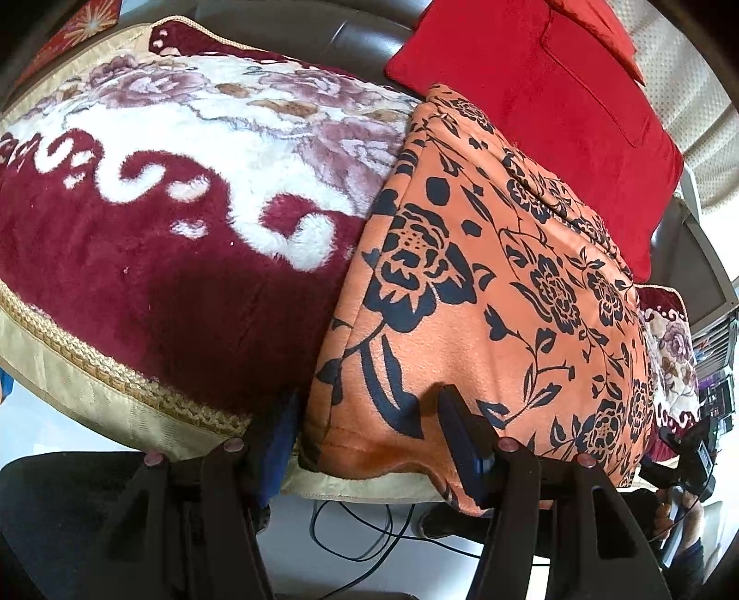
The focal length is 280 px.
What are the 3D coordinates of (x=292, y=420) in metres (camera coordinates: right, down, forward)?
(-0.027, 0.037, 0.094)

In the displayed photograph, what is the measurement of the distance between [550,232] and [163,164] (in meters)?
0.325

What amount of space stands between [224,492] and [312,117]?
244mm

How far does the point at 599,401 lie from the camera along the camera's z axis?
169 mm

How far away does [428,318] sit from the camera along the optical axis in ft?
0.398

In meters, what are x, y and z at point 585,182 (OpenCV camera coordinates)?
(0.484, -0.301, 0.442)

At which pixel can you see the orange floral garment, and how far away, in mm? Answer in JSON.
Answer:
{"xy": [485, 296], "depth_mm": 142}

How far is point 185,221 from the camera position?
0.110 m

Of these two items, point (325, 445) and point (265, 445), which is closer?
point (265, 445)

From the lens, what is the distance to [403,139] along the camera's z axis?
0.207 metres

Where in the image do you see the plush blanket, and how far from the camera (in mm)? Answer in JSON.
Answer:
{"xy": [185, 208], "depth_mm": 111}

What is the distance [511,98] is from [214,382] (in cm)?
62.8

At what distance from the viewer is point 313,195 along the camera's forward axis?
0.142m

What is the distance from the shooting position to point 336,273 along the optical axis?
131mm

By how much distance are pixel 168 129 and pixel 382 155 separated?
0.157 metres

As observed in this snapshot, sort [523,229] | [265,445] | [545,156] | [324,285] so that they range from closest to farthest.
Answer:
1. [265,445]
2. [324,285]
3. [523,229]
4. [545,156]

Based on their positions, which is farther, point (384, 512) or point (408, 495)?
point (384, 512)

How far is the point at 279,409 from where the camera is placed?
9.2 cm

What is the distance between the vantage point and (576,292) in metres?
0.208
